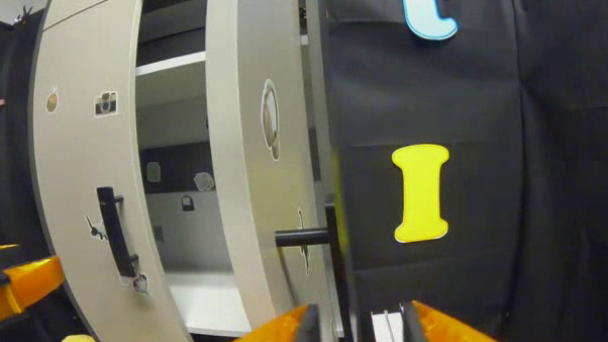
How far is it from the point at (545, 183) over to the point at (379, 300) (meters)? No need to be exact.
About 0.67 m
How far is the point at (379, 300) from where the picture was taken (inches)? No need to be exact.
About 36 in
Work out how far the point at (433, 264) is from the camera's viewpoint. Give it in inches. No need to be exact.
About 36 in
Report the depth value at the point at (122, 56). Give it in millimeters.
About 402 mm
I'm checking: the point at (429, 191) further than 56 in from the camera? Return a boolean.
False
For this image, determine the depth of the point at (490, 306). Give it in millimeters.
About 904 mm
